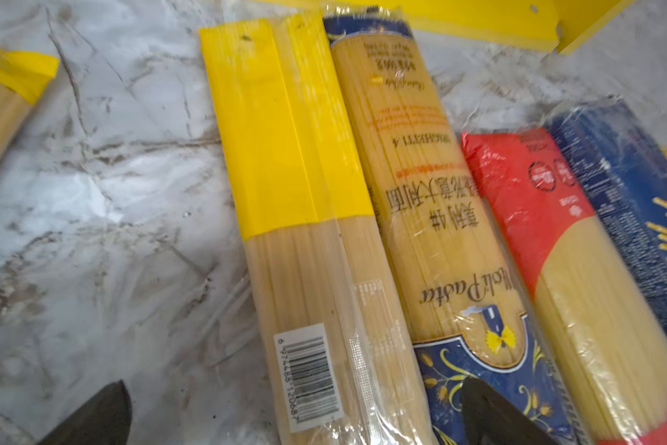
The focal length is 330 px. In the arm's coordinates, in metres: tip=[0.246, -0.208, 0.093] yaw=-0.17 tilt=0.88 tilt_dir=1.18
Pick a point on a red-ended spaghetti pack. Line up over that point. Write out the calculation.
Red-ended spaghetti pack: pixel (656, 434)
Spot straight below the gripper: (252, 385)
Offset right in the picture ≈ 0.218 m
Offset up in the picture ≈ -0.025 m
Picture right, in the arm's axes = (cos(yaw), sin(yaw)) = (cos(-0.17), sin(-0.17)) = (0.986, -0.169)
Picture up, in the arm's axes = (-sin(yaw), cos(yaw)) = (0.169, 0.986)
Move = offset right * picture right + offset up * picture up = 0.218 * (0.986, -0.169) + (-0.025) * (0.169, 0.986) = (0.211, -0.061) m
New position = tip + move = (0.246, -0.208) + (0.211, -0.061) = (0.457, -0.269) m
Distance to move = sqrt(0.211^2 + (-0.061)^2) = 0.220 m
Lined up already (within 0.02 m)? 0.220 >= 0.02, so no
